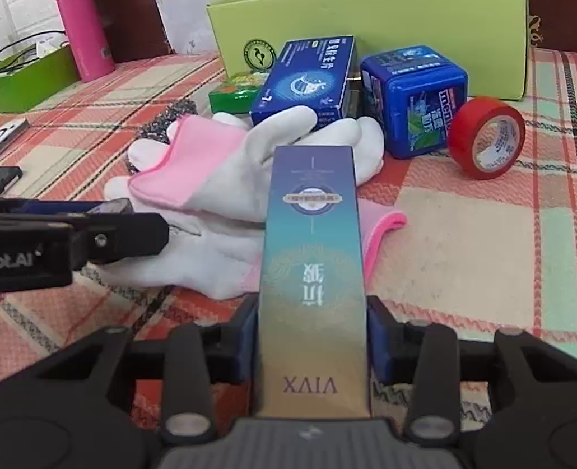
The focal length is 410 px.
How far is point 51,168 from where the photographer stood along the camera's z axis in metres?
0.35

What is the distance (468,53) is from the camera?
0.26 metres

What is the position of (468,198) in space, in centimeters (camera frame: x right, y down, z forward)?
(9.8, -1.9, 21.2)

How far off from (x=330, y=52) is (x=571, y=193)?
0.19 meters

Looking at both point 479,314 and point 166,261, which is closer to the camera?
point 479,314

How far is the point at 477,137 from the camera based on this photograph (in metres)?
0.20

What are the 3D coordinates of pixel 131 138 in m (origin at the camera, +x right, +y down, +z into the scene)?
(-0.146, -0.087, 0.361)

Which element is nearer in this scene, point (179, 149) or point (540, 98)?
point (179, 149)

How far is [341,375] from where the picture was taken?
0.368 ft

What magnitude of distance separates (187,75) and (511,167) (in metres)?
0.37

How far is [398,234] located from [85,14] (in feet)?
2.02

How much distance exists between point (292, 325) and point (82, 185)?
26.6 cm

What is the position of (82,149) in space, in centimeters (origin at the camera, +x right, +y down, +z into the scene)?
(-20.5, -8.1, 37.1)

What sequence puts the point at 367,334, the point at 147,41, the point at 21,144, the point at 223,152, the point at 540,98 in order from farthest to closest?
the point at 147,41
the point at 21,144
the point at 540,98
the point at 223,152
the point at 367,334

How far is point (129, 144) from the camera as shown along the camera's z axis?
35.1 cm

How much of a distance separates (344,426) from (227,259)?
13.9cm

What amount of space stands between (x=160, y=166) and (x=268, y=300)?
0.434 ft

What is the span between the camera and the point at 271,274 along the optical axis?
13.5 cm

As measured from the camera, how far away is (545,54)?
325 millimetres

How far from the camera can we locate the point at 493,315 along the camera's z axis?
156mm

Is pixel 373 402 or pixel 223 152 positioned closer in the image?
pixel 373 402

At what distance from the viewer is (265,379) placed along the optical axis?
4.50 inches

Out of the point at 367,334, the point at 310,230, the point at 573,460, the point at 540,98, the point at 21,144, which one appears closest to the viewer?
the point at 573,460
